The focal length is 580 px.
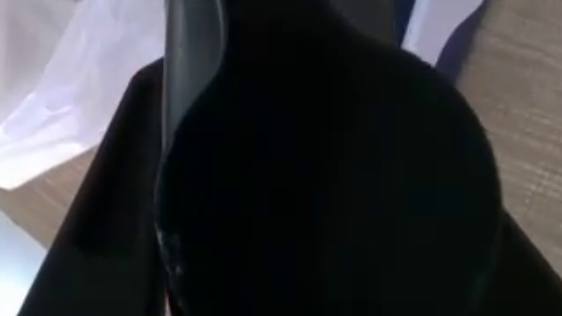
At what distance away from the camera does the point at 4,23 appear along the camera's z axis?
329mm

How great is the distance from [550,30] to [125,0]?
0.160 meters

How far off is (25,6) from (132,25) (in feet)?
0.454

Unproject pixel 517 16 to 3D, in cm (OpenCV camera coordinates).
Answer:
(7.6, -4.7, 19.3)

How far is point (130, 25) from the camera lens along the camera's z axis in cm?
23.7

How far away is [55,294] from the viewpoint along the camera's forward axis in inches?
2.87

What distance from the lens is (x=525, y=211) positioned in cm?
19.1

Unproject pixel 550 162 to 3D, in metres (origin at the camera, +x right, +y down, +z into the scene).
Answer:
(0.082, 0.001, 0.188)

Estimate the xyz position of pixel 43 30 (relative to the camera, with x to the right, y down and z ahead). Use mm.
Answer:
(-146, -78, 329)

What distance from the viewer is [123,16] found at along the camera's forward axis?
0.236 meters

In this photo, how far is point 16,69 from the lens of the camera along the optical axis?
0.322 m

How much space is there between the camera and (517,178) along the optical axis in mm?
193

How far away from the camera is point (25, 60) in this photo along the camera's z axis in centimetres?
32.3

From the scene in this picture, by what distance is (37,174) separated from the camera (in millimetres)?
295
